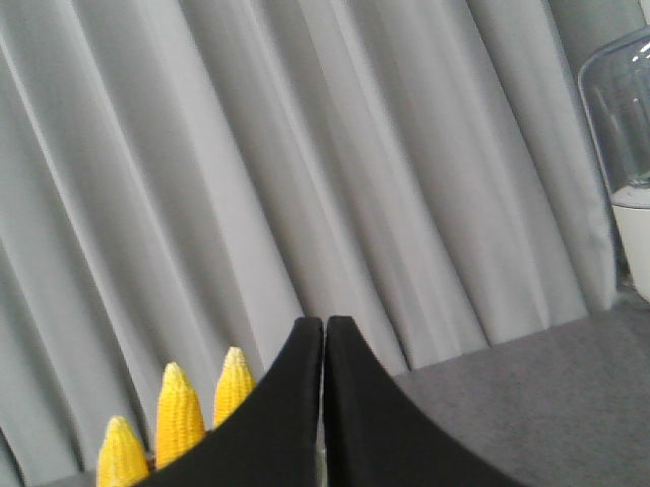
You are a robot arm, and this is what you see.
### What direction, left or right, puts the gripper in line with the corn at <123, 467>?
Hmm, left.

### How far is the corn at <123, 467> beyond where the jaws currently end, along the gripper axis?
25.2 centimetres or so.

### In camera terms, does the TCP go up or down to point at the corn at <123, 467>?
Down, in its own frame.

